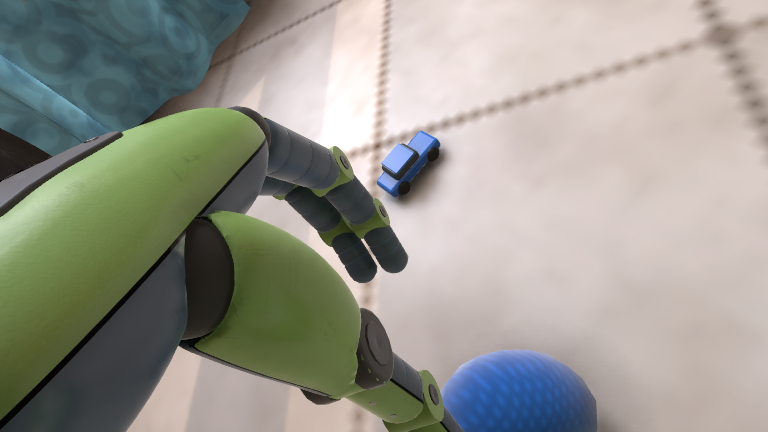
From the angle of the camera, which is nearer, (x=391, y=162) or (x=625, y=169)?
(x=625, y=169)

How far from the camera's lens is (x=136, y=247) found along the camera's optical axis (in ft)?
0.211

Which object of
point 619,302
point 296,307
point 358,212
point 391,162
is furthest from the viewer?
point 391,162

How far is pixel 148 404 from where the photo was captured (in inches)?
20.13

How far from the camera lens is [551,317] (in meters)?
0.333

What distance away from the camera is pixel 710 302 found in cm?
28.8

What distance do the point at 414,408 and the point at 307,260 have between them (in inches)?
2.82

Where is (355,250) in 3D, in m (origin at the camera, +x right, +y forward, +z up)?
(-0.013, 0.209, -0.016)

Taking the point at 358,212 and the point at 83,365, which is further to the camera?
the point at 358,212

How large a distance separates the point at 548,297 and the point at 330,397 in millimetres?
264

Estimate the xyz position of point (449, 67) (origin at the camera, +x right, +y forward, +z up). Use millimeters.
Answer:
(76, 517, 173)

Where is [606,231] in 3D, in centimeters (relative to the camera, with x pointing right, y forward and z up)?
(17.1, 34.2, -1.2)

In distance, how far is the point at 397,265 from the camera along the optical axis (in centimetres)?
20.2

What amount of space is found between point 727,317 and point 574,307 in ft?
0.295

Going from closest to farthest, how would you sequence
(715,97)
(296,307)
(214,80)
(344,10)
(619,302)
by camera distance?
(296,307) < (619,302) < (715,97) < (344,10) < (214,80)

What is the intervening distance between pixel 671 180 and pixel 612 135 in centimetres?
6.3

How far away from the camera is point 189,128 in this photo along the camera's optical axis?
0.313 ft

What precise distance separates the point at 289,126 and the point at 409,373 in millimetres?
541

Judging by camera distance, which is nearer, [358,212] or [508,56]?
[358,212]

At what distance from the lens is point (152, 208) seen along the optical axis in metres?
0.071

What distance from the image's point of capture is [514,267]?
366 mm

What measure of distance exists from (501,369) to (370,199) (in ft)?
0.445

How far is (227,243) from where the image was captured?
0.080m
